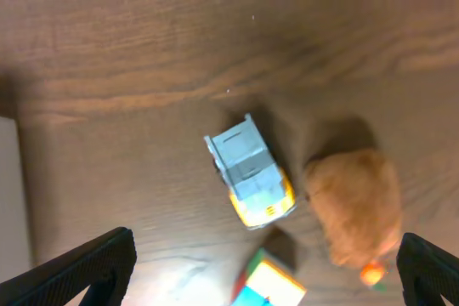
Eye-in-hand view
Scanning upward from the bottom edge of the image, which of the yellow-and-grey truck or the coloured cube at pixel <269, 285> do you hit first?
(A) the coloured cube (B) the yellow-and-grey truck
A
Claim one: the brown furry toy sits left of the coloured cube at pixel <269, 285>. Claim two: the brown furry toy sits right of the coloured cube at pixel <269, 285>. Which claim is true, the second claim or the first claim?
(A) the second claim (B) the first claim
A
To switch this shot from landscape to portrait, suppose you rotate it a quarter turn to the right, clockwise. Would the coloured cube at pixel <269, 285> then sit above or below the brown furry toy?
(A) above (B) below
A
